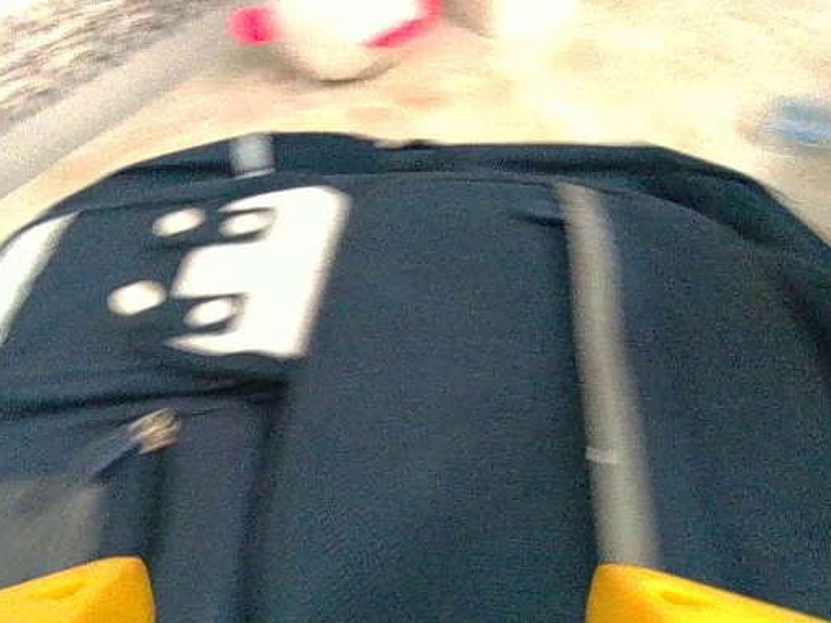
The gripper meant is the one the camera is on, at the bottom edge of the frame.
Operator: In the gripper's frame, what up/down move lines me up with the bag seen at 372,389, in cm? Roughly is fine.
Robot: down 3
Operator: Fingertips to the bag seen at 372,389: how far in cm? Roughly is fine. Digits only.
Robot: 13
